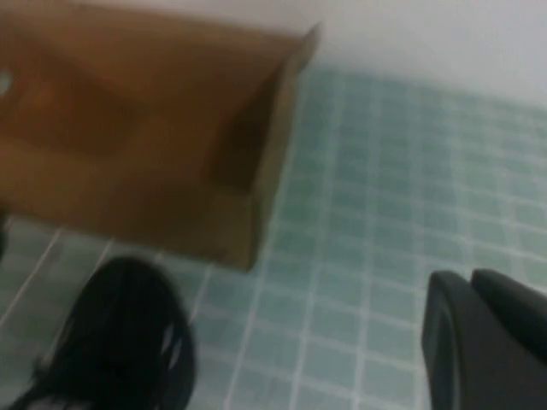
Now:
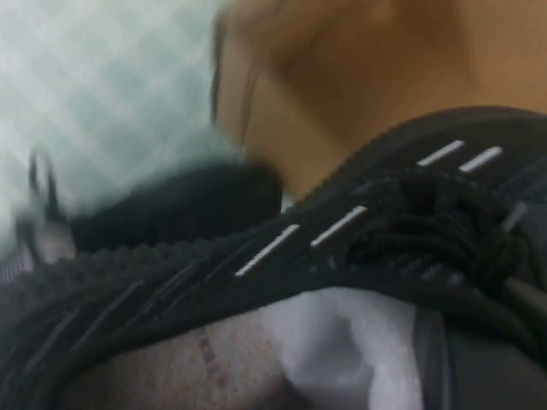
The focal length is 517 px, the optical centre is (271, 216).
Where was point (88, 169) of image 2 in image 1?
out of view
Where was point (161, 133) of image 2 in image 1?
out of view
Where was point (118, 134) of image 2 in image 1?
out of view
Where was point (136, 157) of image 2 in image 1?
out of view
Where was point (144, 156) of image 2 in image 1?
out of view
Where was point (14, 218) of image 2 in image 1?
out of view
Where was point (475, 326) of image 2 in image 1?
on the gripper
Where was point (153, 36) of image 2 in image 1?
out of view
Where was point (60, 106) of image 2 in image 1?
out of view
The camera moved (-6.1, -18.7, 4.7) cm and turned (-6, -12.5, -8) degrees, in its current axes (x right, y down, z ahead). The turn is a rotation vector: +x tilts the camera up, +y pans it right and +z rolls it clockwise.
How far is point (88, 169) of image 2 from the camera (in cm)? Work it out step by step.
In image 1: out of view, so can't triangulate
Depth ~ 58.2 cm
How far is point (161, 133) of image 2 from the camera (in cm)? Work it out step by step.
In image 1: out of view, so can't triangulate
Depth ~ 60.5 cm
